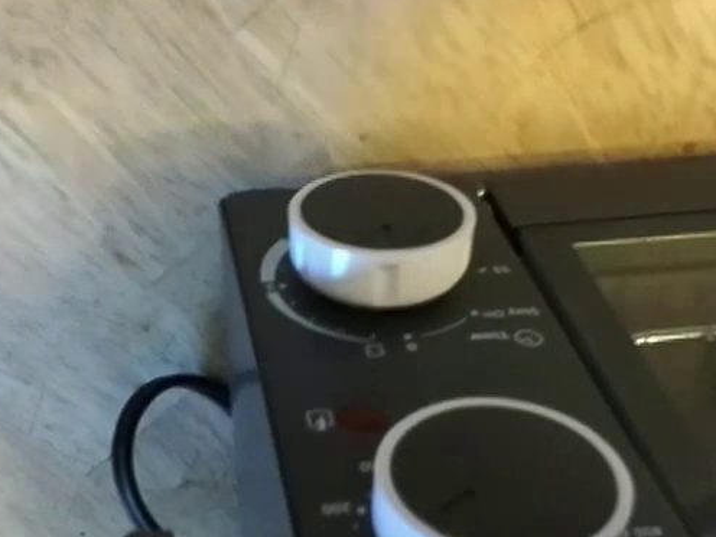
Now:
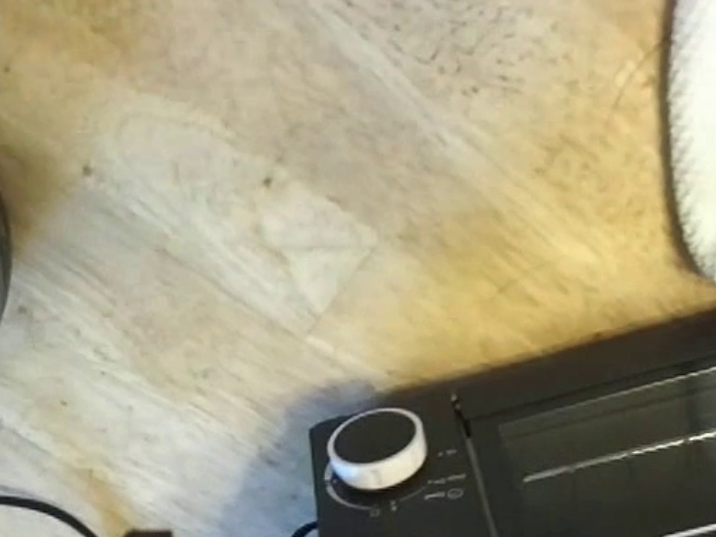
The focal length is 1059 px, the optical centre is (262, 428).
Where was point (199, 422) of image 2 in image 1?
[7, 153]
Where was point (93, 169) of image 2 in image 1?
out of view
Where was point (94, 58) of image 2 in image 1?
out of view
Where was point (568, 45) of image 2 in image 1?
out of view
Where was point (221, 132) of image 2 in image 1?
out of view
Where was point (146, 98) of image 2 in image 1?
out of view
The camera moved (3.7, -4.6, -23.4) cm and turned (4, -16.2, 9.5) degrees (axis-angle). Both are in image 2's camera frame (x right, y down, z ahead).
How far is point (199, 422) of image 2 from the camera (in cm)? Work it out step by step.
In image 1: (7, 153)
Lens distortion: small
Corrected for the turn = (7, 153) rotated by (-4, 16.2, -9.5) degrees = (278, 257)
Disparity in y = 257 - 422 = -165 px
Pixels from centre = 257 - 428 = -171 px
Depth = (focal length * move down - pixels from centre * move ahead) / disparity = (1059 * (-4.6) - (-171) * (-23.4)) / (-165) = (-4871.4 - 4001.4) / (-165) = -8872.8 / (-165) = 53.8 cm
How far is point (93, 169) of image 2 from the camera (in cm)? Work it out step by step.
In image 1: out of view, so can't triangulate
Depth by eye: about 47.8 cm
